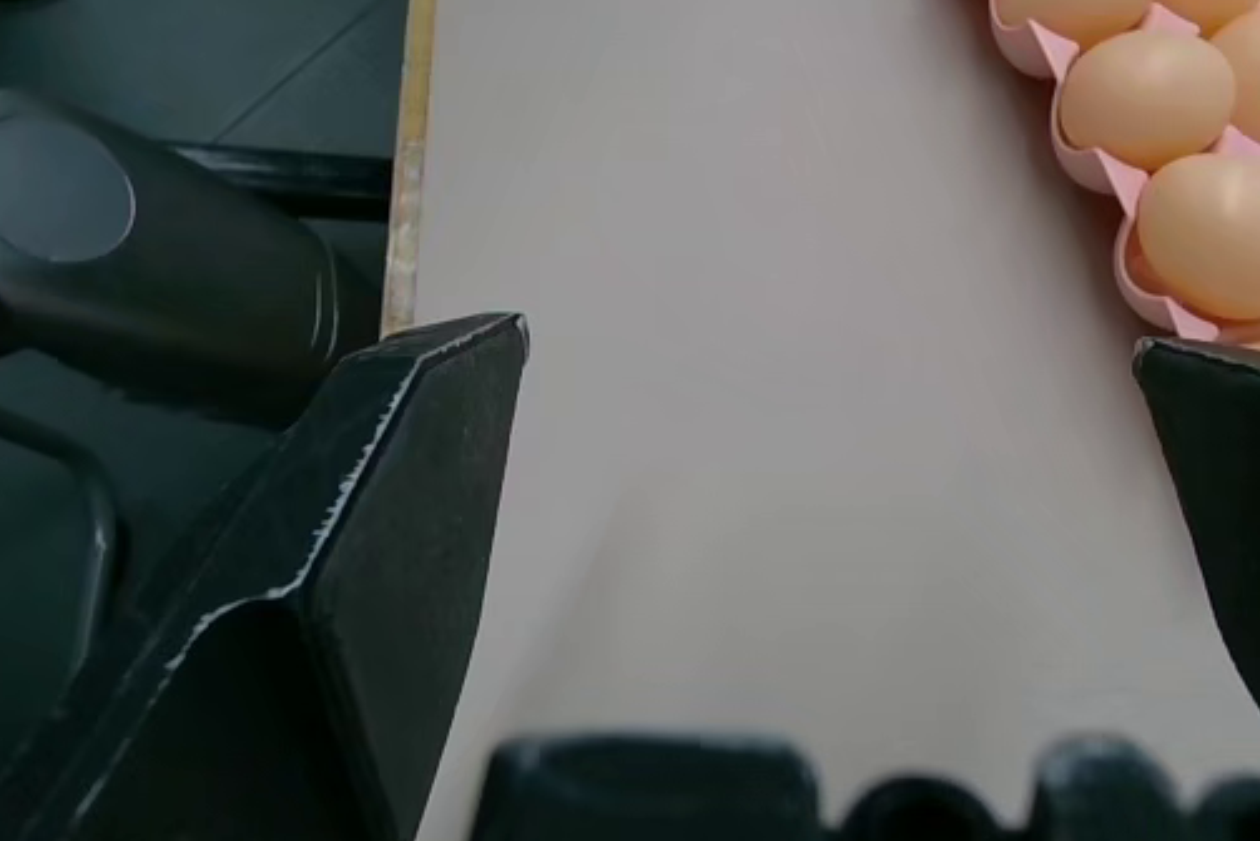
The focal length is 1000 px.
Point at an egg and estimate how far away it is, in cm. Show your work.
Pixel: (1228, 239)
Endpoints: (1228, 156), (1228, 317)
Span in pixels = 317 − 156 = 161 px
True span ≈ 4.1 cm
Depth = focal length × true span ÷ span in pixels = 1000 × 4.1 ÷ 161 = 25.5 cm
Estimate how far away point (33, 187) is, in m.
0.358
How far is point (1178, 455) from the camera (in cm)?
9.6
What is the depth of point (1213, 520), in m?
0.089
